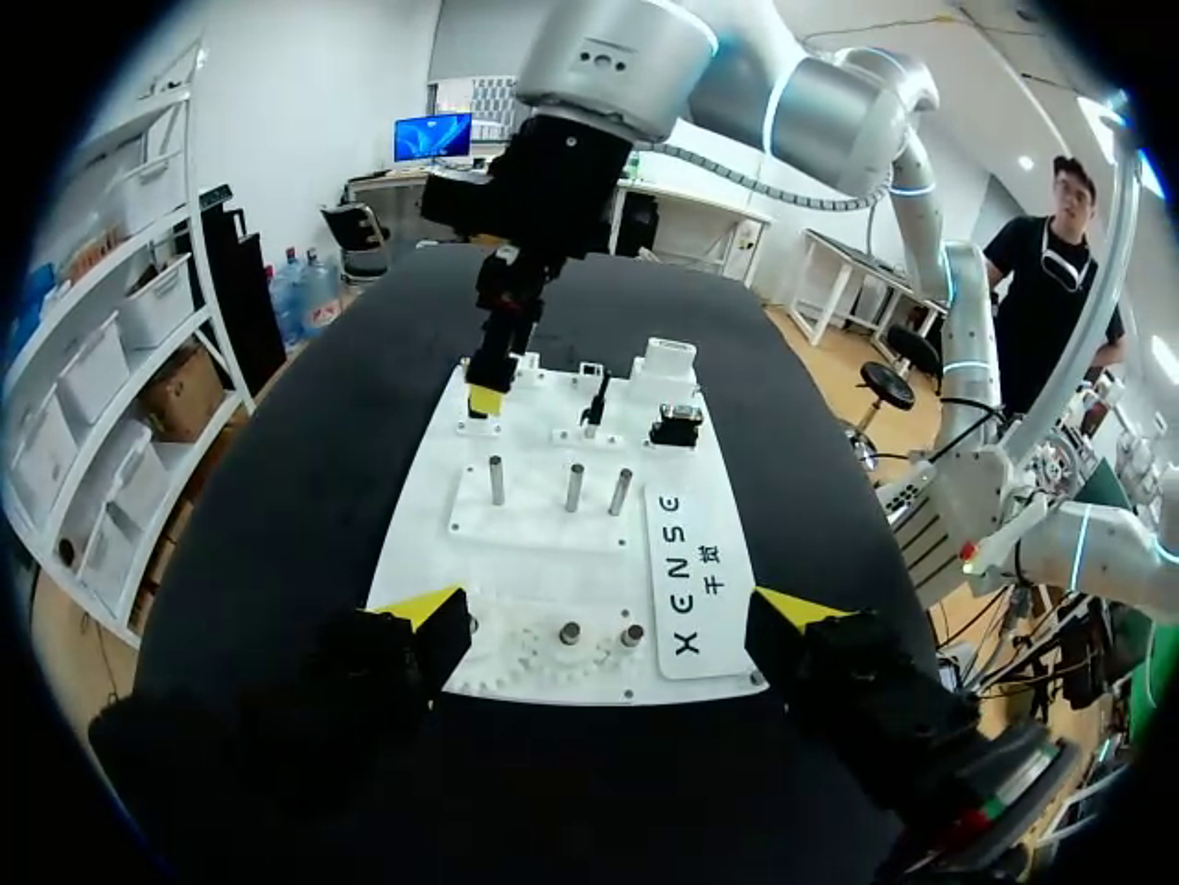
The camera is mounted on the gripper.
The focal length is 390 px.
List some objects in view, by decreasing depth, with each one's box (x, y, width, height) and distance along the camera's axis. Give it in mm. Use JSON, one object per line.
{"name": "black office chair", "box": [844, 326, 97, 146], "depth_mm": 1283}
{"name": "black stool", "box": [844, 361, 72, 111], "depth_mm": 1283}
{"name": "black office chair", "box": [321, 203, 70, 83], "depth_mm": 829}
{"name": "white assembly board", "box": [367, 339, 398, 365], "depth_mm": 240}
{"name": "white plastic gear", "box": [448, 605, 83, 90], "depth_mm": 178}

